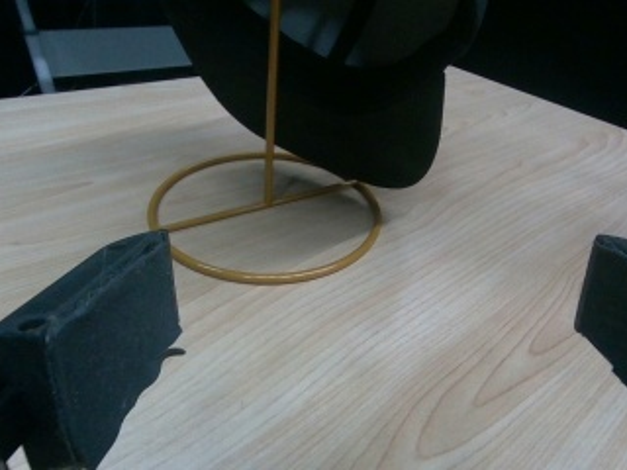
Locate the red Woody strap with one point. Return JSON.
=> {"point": null}
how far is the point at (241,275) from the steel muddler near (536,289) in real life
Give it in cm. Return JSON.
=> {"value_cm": null}
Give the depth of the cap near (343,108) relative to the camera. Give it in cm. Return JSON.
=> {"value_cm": 24.3}
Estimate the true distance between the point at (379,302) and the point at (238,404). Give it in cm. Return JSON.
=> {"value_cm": 9.5}
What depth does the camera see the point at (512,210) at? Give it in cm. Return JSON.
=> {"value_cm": 32.8}
